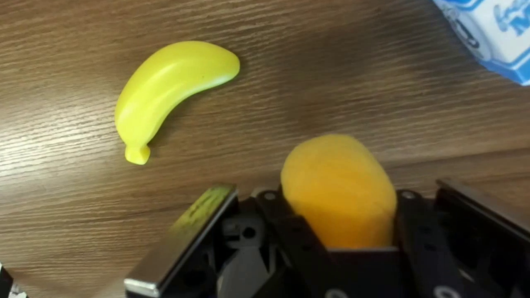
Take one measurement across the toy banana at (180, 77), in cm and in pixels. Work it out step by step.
Real size ≈ 8.2 cm
Endpoints: (119, 136), (215, 44)
Apparent size = √((215 - 119)² + (136 - 44)²) = 133 px
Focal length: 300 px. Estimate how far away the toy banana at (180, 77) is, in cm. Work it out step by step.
Depth = focal length × real size / apparent size = 300 × 8.2 / 133 = 18.5 cm
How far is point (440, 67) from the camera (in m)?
0.175
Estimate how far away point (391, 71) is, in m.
0.179
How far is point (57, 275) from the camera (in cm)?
30.0
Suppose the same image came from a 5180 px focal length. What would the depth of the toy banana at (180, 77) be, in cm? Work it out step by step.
Depth = focal length × real size / apparent size = 5180 × 8.2 / 133 = 319.4 cm
